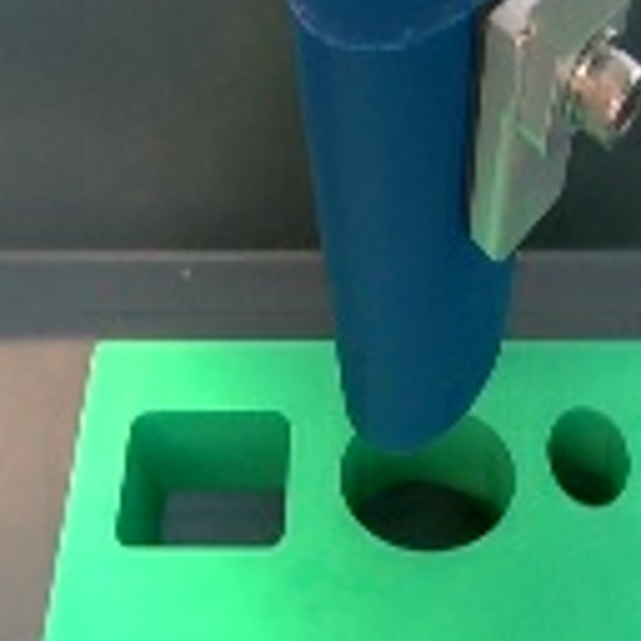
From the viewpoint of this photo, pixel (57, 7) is 29.0 cm away.
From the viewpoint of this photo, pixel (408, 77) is 11.3 cm away.
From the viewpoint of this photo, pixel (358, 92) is 11.6 cm away.
